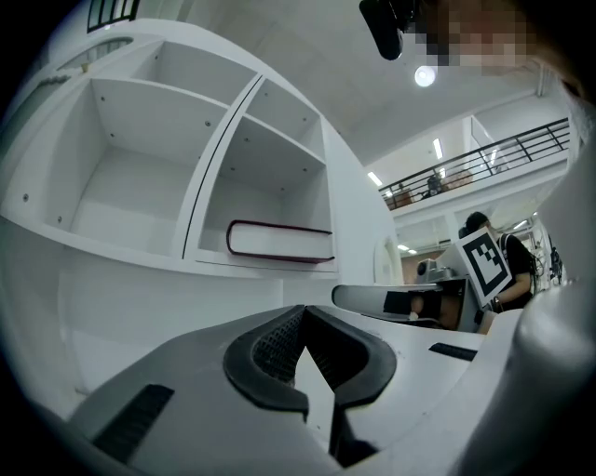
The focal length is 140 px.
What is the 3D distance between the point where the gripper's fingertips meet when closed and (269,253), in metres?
0.100

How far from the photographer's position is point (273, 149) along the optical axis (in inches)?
12.92

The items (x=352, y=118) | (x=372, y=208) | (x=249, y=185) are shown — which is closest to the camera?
(x=249, y=185)

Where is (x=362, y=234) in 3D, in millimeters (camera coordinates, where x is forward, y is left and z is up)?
(968, -448, 23)

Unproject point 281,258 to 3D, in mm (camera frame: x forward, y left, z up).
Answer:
(207, 28, -31)

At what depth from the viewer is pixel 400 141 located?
9.575ft

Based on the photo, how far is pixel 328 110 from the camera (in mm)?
2897

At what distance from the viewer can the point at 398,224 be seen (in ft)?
9.654

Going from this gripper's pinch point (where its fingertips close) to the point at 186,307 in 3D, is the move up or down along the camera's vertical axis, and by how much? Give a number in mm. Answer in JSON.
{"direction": "down", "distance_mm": 127}

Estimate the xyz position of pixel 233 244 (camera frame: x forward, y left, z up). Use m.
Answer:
(0.175, 0.088, -0.008)

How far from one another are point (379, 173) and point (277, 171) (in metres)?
4.598

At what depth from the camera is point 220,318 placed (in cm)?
33.2

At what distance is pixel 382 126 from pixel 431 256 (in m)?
4.715

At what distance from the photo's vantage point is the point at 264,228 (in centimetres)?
19.4

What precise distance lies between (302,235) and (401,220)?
3.580m

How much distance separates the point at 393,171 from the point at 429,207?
1.795 m

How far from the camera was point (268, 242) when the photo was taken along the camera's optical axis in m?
0.193

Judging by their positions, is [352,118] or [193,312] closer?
[193,312]

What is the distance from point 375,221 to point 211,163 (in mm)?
1340

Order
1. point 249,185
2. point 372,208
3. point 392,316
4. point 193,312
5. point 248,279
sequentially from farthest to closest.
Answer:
point 372,208, point 249,185, point 248,279, point 193,312, point 392,316

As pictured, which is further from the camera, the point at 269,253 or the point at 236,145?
the point at 236,145

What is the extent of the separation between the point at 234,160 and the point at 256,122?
14.0 cm

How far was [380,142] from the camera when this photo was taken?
3.201 metres

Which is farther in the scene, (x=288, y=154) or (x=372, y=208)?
(x=372, y=208)

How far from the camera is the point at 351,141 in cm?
366.2

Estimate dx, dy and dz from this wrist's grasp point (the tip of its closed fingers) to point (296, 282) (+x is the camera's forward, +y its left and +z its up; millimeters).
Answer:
(317, 20, -85)

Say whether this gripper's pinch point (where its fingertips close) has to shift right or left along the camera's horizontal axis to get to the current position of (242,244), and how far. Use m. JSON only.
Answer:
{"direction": "left", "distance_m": 0.085}
